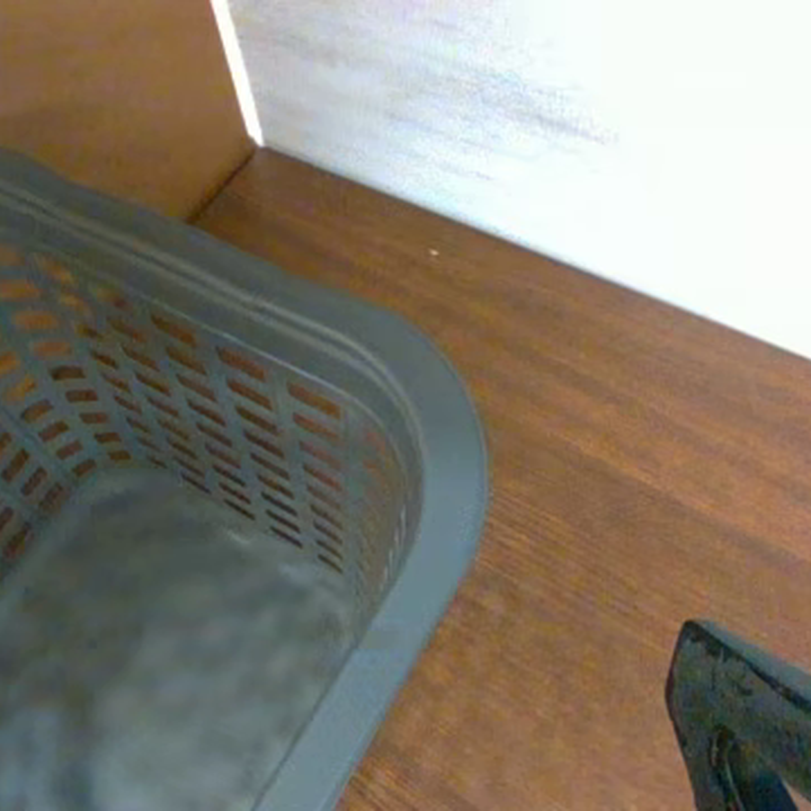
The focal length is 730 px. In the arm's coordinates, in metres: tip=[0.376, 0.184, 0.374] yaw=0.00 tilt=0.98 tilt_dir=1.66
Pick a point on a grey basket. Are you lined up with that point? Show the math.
Grey basket: at (10, 420)
Where the gripper would land if lowered straight down: (360, 742)
Offset right in the image ≈ -0.216 m
Offset up in the image ≈ 0.190 m
Image right, in the arm's axes = (cos(yaw), sin(yaw)) = (cos(0.00), sin(0.00)) = (1.000, 0.000)
Image up, in the arm's axes = (-sin(yaw), cos(yaw)) = (0.000, 1.000)
Move = offset right × image right + offset up × image up = -0.216 × (1.000, 0.000) + 0.190 × (0.000, 1.000) = (-0.216, 0.190) m
Target = tip + move = (0.376, 0.184) + (-0.216, 0.190) = (0.160, 0.374) m
Length of the move = √((-0.216)² + 0.190²) = 0.288 m
Lined up (within 0.02 m)? 0.288 ≥ 0.02, so no
